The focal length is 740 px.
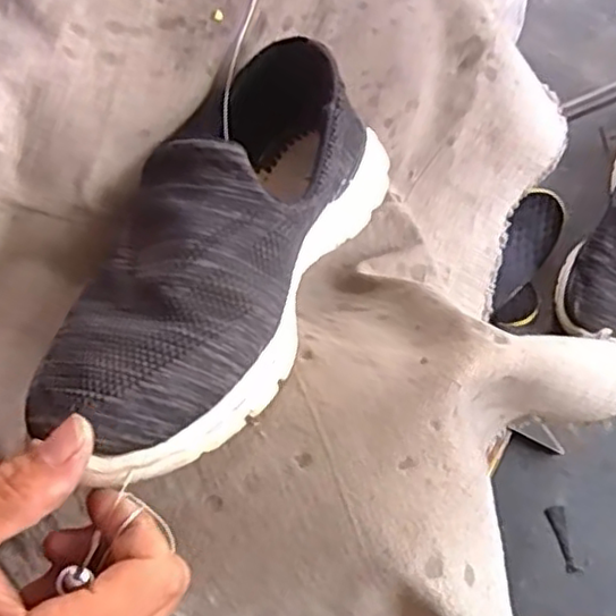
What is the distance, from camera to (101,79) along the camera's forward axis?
386 millimetres

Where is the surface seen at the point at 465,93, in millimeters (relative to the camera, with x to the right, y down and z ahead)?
(107, -144, 501)

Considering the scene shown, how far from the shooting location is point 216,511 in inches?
12.03

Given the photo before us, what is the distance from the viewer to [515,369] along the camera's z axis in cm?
34.6

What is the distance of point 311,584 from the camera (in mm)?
309

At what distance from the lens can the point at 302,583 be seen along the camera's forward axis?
12.18 inches

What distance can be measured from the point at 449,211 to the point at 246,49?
0.21 metres

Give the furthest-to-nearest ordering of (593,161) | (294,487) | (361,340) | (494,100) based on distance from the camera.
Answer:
(593,161) → (494,100) → (361,340) → (294,487)

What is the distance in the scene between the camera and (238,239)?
312mm

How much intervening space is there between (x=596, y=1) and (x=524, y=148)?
0.43 m

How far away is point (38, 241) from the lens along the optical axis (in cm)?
39.0

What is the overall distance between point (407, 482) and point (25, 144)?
0.25 metres

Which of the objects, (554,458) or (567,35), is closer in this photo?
(554,458)

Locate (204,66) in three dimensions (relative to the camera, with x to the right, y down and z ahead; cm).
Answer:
(-5.6, -13.0, 40.2)

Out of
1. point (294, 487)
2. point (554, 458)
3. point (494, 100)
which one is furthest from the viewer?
point (554, 458)

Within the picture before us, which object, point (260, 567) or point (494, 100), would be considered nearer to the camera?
point (260, 567)

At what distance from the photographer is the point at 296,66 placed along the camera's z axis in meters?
0.38

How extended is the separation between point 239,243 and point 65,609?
0.15 m

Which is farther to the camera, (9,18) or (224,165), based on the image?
(9,18)

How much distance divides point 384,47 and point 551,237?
0.40m

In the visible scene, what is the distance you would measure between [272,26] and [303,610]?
11.86 inches

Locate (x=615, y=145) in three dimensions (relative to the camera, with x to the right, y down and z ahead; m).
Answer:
(0.339, -0.178, 0.813)

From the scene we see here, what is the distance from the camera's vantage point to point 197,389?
0.924ft
